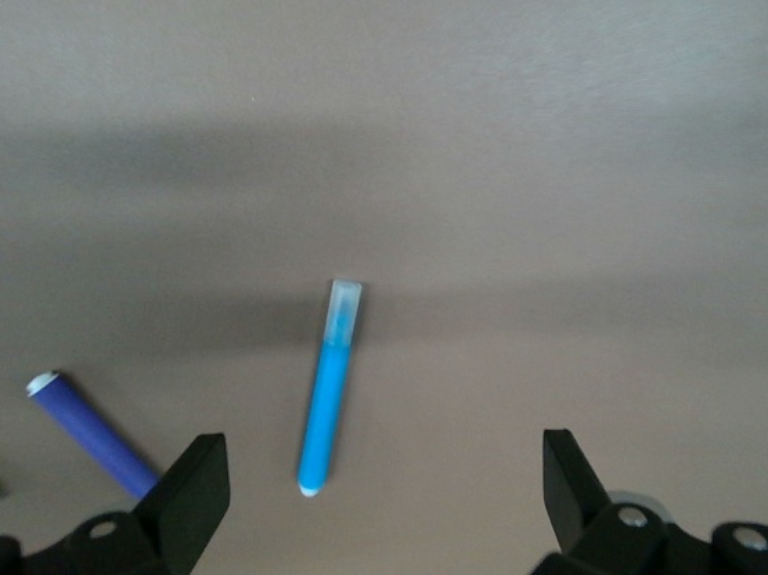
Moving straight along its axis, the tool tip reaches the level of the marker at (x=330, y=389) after 13.4 centimetres.
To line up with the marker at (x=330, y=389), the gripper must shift left.
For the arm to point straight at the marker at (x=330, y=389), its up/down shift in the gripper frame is 3.7 centimetres down.
